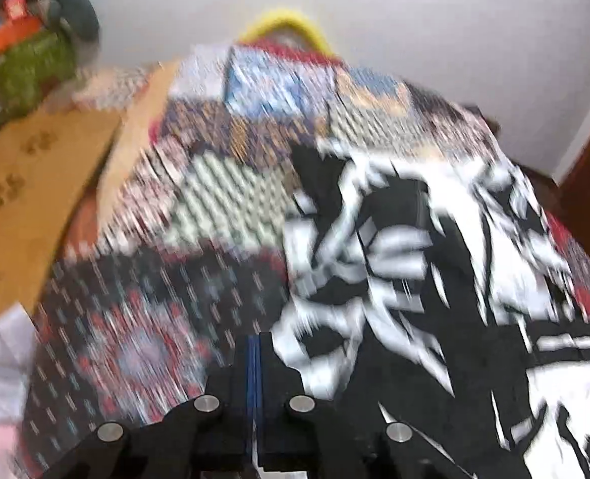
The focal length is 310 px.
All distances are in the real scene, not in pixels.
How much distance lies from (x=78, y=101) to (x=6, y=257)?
0.485 meters

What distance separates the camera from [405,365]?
204 mm

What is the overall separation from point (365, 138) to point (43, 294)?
0.488 metres

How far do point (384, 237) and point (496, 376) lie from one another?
0.512ft

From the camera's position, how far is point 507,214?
339 millimetres

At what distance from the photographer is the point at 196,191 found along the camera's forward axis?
0.377 meters

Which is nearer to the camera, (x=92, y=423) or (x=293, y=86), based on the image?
(x=92, y=423)

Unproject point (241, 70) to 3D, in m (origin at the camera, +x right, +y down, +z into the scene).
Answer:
(-0.090, -0.318, 0.514)

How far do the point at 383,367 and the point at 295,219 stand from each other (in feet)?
0.507

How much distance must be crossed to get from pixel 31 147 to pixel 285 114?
0.487 m

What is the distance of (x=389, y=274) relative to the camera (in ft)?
0.820

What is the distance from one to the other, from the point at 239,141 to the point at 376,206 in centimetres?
25.3

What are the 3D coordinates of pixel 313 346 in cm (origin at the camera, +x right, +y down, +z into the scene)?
(1.4, 7.5, 21.2)

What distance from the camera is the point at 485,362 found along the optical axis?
7.85 inches

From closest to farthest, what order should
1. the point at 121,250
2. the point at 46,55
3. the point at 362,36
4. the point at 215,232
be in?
the point at 121,250 < the point at 215,232 < the point at 46,55 < the point at 362,36

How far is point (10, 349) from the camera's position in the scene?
0.682ft

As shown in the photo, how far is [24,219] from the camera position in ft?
1.042

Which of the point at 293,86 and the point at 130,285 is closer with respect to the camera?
the point at 130,285

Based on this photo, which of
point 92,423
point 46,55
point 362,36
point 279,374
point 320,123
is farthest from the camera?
point 362,36

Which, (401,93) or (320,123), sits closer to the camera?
(320,123)

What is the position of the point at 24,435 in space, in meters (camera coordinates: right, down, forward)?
(-0.205, 0.150, 0.132)

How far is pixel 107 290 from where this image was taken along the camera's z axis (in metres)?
0.213

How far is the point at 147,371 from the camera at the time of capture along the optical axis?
0.619ft
